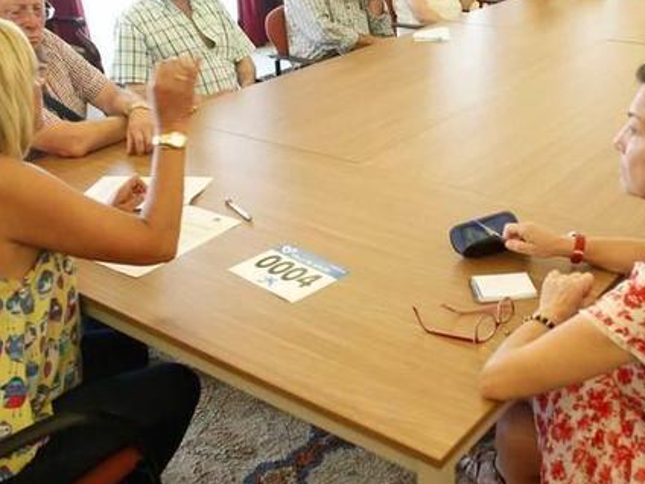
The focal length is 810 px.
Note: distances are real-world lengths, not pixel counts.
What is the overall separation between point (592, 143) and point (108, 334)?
4.42 feet

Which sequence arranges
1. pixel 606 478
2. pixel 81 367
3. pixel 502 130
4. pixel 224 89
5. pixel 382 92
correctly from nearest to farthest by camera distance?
1. pixel 606 478
2. pixel 81 367
3. pixel 502 130
4. pixel 382 92
5. pixel 224 89

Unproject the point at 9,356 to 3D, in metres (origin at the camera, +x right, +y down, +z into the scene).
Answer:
(-0.53, 0.19, 1.49)

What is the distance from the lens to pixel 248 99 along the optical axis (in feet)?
9.23

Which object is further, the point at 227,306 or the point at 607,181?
the point at 607,181

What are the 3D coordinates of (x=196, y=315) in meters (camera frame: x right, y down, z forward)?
(-0.22, 0.13, 1.53)

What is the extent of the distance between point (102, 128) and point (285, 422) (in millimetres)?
990

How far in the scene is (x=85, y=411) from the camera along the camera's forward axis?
61.0 inches

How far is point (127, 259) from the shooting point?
1.53 metres

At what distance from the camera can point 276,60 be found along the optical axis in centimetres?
389

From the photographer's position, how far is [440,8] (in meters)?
4.47

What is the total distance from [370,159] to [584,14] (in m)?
2.31

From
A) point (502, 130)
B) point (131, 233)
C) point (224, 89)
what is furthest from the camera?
point (224, 89)

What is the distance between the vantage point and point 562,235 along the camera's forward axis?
5.44 ft

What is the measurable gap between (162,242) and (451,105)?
135cm

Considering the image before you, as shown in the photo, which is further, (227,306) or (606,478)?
(227,306)

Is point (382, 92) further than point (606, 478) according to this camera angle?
Yes

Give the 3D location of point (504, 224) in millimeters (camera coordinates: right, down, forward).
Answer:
(380, -36, 1669)

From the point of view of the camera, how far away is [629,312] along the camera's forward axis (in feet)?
3.56

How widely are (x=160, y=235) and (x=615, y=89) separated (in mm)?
1792

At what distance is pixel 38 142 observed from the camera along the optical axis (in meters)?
2.35

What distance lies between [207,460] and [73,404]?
739 millimetres

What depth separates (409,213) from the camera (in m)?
1.85
